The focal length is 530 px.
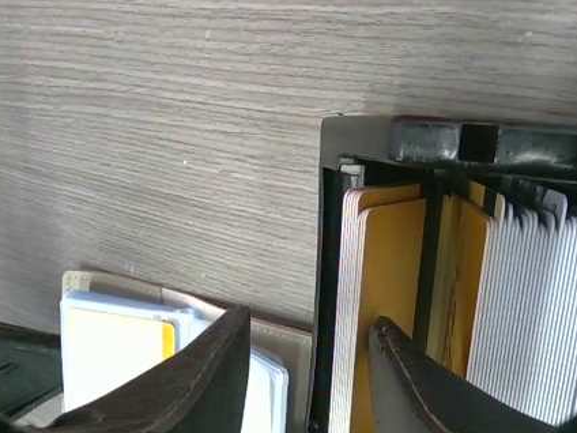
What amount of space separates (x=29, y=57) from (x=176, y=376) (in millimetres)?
232

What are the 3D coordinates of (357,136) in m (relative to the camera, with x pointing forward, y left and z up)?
(0.131, -0.017, 0.019)

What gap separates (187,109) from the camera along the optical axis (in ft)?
0.75

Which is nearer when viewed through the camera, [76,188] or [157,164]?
[157,164]

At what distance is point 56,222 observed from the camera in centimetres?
28.0

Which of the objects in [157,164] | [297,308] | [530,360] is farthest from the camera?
[157,164]

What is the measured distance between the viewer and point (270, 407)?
0.19m

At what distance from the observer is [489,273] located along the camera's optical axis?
4.77 inches

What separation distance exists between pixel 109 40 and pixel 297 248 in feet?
0.41

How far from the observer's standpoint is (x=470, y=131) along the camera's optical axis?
10.0 cm

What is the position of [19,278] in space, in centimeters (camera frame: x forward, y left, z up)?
(30.3, 15.0, -3.5)

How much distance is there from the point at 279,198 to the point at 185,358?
11.4cm

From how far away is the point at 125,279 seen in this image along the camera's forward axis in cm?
26.0

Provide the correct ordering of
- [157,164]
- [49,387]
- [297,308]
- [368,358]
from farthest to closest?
1. [49,387]
2. [157,164]
3. [297,308]
4. [368,358]

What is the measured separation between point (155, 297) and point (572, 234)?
0.19 metres

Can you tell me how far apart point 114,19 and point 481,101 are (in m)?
0.16

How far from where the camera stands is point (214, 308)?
9.26 inches

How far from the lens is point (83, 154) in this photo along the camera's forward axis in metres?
0.26

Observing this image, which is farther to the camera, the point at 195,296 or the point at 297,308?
the point at 195,296

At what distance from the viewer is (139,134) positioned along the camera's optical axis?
24.3cm

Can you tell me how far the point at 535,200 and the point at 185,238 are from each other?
0.16 meters

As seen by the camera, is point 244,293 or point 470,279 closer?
point 470,279

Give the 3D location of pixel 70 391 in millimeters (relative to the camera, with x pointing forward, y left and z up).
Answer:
(256, 105, -85)
